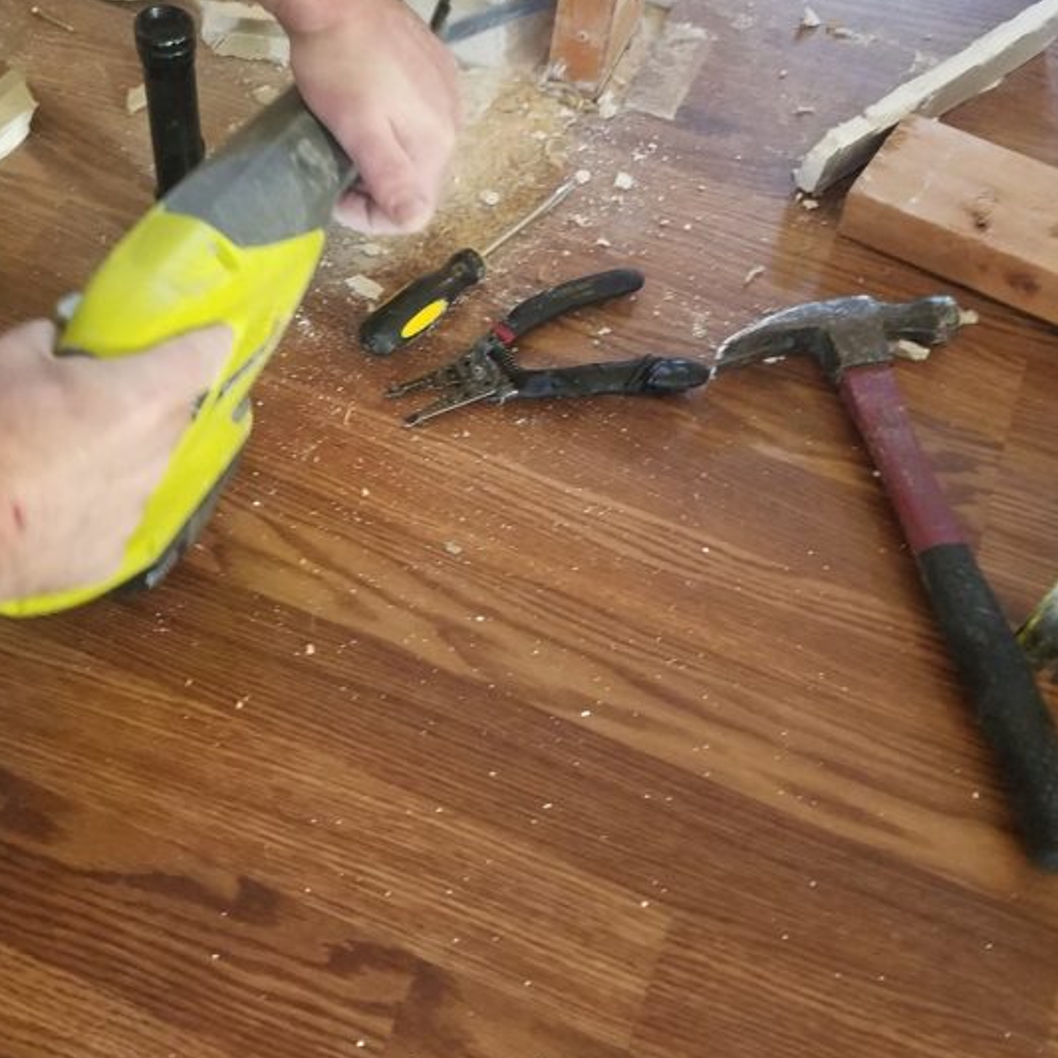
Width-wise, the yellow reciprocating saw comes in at 8.5 cm.
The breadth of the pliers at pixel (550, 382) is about 5.9 cm.
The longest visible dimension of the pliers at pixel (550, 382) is 18.2 cm.
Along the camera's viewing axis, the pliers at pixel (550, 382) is 119.6 cm out.
